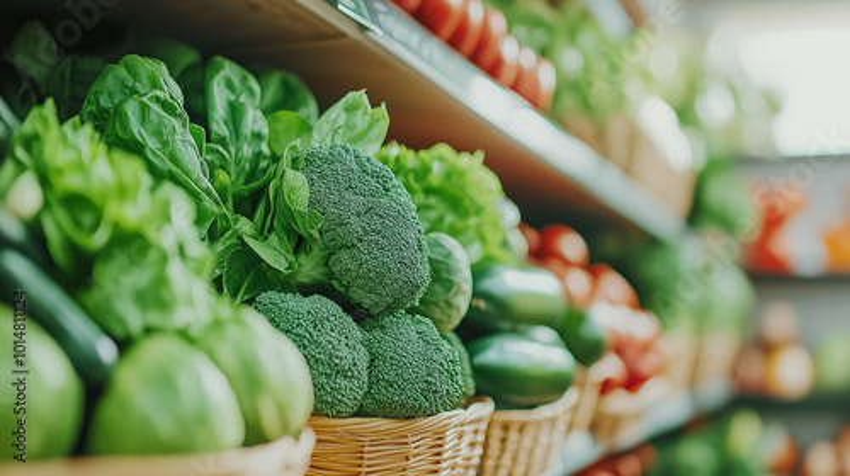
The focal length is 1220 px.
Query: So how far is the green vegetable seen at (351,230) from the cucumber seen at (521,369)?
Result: 28.8 centimeters.
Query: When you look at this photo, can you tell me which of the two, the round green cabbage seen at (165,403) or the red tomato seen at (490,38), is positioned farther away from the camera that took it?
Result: The red tomato.
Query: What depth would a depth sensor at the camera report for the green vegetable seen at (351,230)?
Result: 107.5 centimeters.
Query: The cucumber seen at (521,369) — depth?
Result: 126.3 centimeters.
